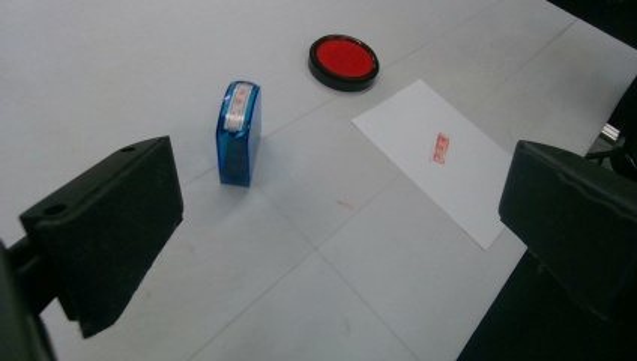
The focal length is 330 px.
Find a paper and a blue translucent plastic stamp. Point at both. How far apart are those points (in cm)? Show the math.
Paper: at (445, 154), depth ≈ 28.6 cm
Blue translucent plastic stamp: at (239, 115), depth ≈ 19.0 cm
Difference in the image plane ≈ 15.8 cm
Depth difference = 28.6 - 19.0 = 9.6 cm
Straight-line distance = √(difference in the image plane² + depth difference²) = √(15.8² + 9.6²) = 18.5 cm
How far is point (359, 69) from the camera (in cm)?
30.5
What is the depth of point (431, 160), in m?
0.279
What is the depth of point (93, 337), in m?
0.166
